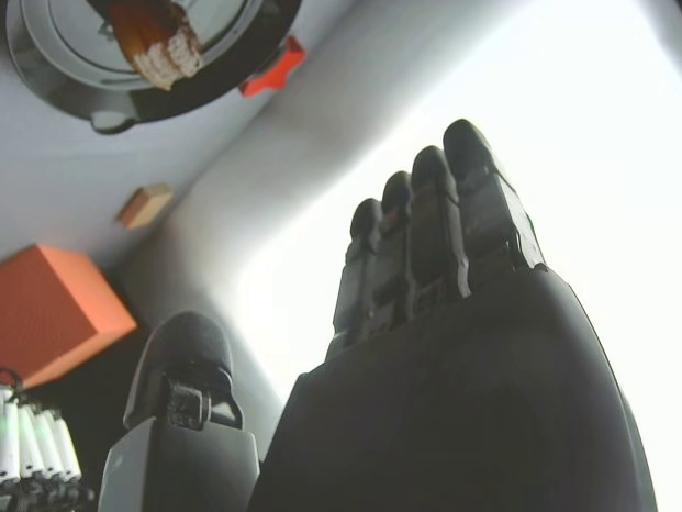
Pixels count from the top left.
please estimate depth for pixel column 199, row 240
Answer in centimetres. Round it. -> 48 cm
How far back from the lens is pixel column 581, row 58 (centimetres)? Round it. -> 28 cm
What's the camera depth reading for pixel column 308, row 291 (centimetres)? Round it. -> 46 cm
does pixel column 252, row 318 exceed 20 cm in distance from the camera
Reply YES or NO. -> YES
